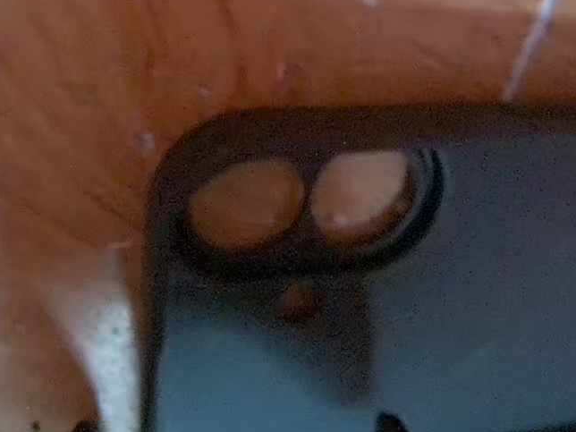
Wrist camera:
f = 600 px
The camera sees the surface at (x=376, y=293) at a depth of 10.2 cm.
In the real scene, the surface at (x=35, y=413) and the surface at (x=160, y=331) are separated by 2.4 cm, point to point.
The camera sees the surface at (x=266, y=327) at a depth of 9.9 cm.
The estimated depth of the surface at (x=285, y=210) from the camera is 9.1 cm.
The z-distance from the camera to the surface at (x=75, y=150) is 7.6 cm.
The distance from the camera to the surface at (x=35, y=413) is 9.5 cm.
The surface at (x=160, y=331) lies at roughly 9.1 cm from the camera.
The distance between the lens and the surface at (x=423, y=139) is 8.6 cm.
